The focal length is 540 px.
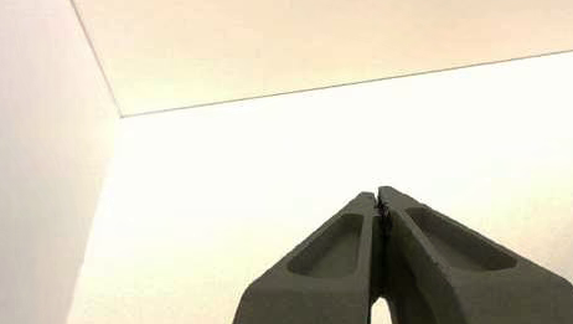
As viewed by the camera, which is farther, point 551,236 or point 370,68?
point 370,68

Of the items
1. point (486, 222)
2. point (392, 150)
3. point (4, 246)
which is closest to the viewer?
point (4, 246)

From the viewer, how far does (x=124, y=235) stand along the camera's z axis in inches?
23.92

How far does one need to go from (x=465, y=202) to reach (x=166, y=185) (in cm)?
33.9

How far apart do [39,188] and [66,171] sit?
0.052 metres

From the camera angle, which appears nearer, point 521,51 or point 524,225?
point 524,225

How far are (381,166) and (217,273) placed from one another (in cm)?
21.1

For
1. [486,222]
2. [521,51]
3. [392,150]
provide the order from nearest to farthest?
[486,222]
[392,150]
[521,51]

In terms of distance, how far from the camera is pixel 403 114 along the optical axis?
65.5 centimetres

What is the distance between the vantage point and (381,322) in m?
0.482

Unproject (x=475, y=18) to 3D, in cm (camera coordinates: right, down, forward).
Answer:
(24.0, -18.2, 65.1)

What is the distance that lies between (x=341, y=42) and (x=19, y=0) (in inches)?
14.04

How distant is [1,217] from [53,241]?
0.078 meters

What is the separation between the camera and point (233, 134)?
686 mm

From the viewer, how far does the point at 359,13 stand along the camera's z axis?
0.645 meters

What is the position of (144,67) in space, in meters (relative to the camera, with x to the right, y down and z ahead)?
(-0.177, -0.120, 0.695)

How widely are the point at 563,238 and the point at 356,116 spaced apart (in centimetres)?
28.0

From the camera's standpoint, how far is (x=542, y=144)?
1.918 feet

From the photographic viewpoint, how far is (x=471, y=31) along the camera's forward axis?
2.184 feet

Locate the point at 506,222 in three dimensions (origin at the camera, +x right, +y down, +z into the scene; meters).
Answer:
(0.222, 0.062, 0.526)

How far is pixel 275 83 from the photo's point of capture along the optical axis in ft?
2.349

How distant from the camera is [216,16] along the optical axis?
25.41 inches

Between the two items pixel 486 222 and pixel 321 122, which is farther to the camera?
pixel 321 122
